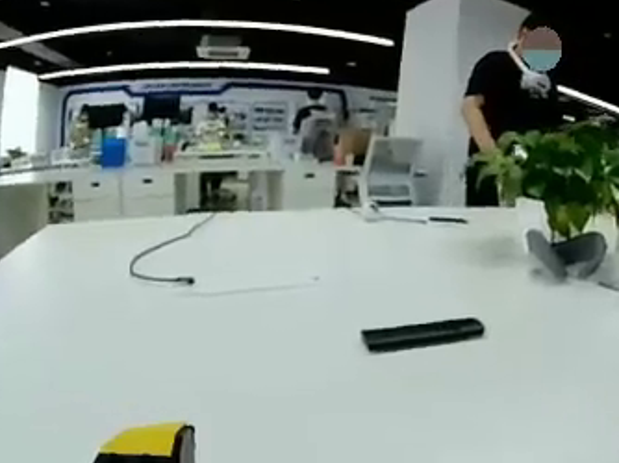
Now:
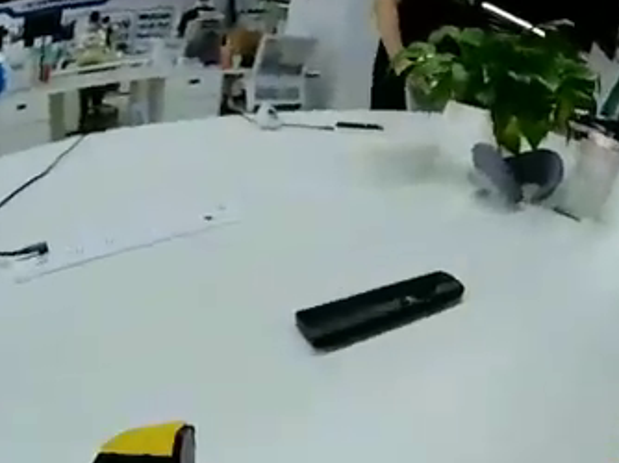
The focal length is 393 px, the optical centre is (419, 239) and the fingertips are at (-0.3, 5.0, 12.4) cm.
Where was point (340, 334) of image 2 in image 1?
[391, 344]
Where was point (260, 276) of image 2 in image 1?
[345, 317]
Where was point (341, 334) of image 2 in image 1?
[393, 344]
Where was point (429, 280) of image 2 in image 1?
[464, 322]
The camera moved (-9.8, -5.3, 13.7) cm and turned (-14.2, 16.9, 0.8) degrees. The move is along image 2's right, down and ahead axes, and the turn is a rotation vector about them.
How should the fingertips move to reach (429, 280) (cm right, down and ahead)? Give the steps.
In image 1: (464, 322)
Lens distortion: small
Corrected for the turn = (464, 322) rotated by (14.2, -16.9, -0.8) degrees = (347, 223)
Shift in x = 347 - 429 = -82 px
Pixels from centre = 347 - 419 = -72 px
Depth = (focal length × move right - pixels from centre × move ahead) / shift = (393 × (-9.8) - (-72) × 13.7) / (-82) = (-3851.4 - (-986.4)) / (-82) = -2865 / (-82) = 34.9 cm
Right of the camera = (x - centre x) × depth / focal length = (429 - 419) × 34.9 / 393 = 0.9 cm
Down from the camera = (y - centre y) × depth / focal length = (280 - 239) × 34.9 / 393 = 3.6 cm
From the fingertips = (right, down, depth) - fingertips = (0.9, 3.6, 34.9) - (-0.3, 5.0, 12.4) = (1.2, -1.4, 22.5) cm
Between the fingers? no
